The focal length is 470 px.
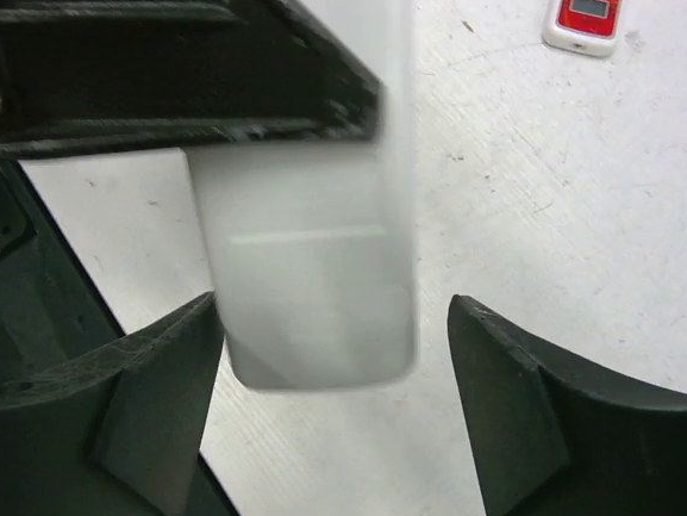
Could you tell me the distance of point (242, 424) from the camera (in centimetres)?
31.1

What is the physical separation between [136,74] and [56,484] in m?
0.073

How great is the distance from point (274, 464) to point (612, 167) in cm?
31.4

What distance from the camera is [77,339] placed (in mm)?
326

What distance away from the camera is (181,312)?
0.123 m

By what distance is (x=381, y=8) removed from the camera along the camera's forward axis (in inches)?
3.67

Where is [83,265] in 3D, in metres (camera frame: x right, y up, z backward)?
(-0.188, -0.005, -0.337)

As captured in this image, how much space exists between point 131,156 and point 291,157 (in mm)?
292

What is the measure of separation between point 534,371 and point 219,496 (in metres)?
0.279

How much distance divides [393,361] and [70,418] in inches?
3.42

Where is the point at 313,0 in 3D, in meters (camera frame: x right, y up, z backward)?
(-0.006, 0.051, -0.091)

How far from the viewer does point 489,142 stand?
0.344 metres

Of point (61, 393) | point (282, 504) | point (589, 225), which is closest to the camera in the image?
point (61, 393)

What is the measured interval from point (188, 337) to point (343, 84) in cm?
7.1

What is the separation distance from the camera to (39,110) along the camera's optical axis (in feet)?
0.295

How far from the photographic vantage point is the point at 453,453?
30.2 centimetres

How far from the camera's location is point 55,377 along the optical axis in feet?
0.269

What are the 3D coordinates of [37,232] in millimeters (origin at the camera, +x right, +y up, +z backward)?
(-226, 18, -343)

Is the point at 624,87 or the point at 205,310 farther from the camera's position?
the point at 624,87

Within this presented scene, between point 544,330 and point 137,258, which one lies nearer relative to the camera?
point 544,330

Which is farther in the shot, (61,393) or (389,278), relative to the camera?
(389,278)

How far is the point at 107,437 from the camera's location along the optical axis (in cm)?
7.7

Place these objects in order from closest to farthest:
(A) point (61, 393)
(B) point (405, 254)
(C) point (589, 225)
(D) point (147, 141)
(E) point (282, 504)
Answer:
(A) point (61, 393)
(D) point (147, 141)
(B) point (405, 254)
(E) point (282, 504)
(C) point (589, 225)
